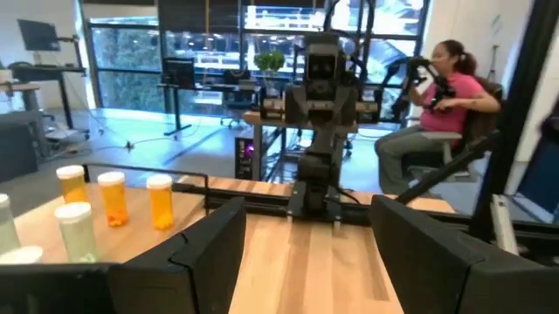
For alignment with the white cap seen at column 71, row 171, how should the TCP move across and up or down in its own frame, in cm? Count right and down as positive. (-26.2, 7.1)
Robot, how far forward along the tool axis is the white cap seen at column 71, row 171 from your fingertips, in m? 0.211
